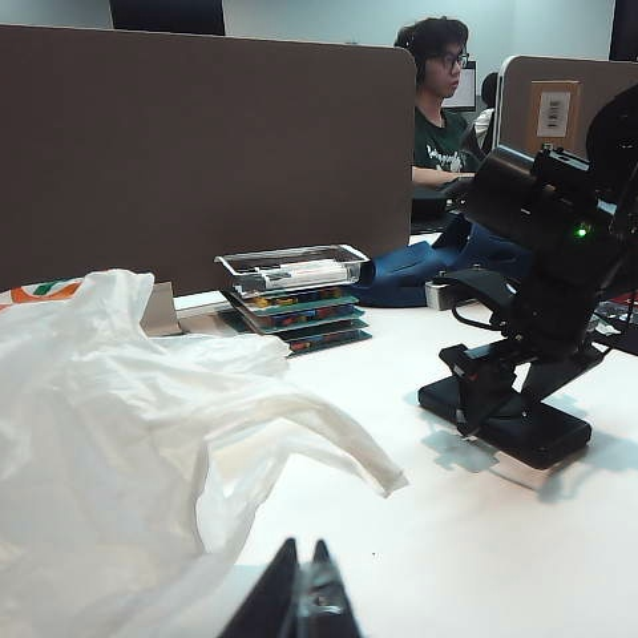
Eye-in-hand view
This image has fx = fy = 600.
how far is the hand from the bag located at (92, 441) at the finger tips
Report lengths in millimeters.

186 millimetres

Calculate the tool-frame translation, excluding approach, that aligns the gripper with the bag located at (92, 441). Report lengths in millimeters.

103 millimetres to the left; 86 millimetres down

